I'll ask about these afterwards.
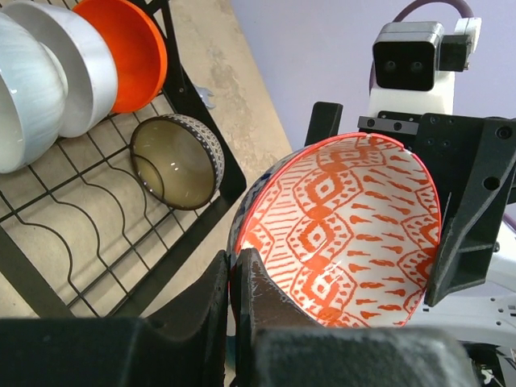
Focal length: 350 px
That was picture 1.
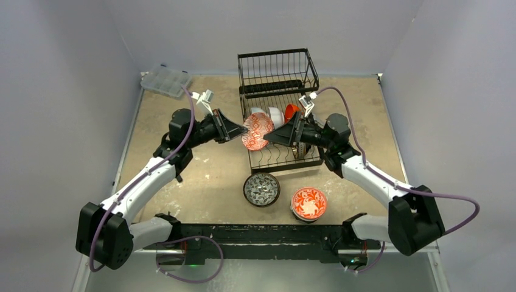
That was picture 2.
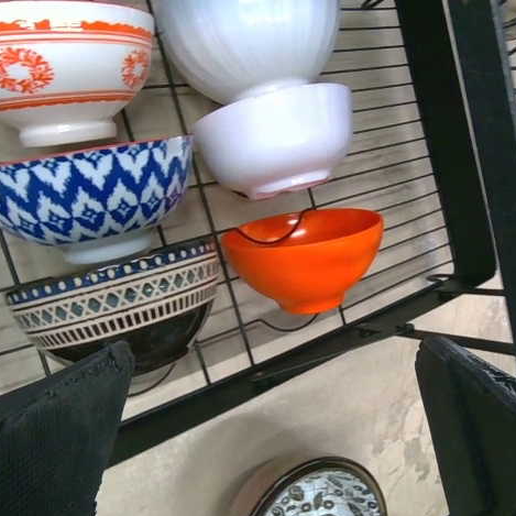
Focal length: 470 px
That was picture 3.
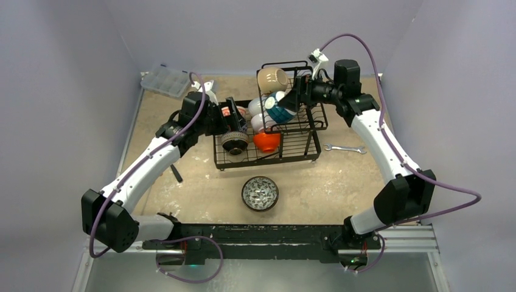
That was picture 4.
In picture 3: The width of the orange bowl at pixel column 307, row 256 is 0.09 meters.
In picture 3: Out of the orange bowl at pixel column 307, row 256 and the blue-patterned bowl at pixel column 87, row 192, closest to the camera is the blue-patterned bowl.
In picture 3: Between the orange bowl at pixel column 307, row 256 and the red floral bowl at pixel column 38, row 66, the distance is 0.16 meters.
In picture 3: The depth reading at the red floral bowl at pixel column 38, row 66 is 0.21 meters.
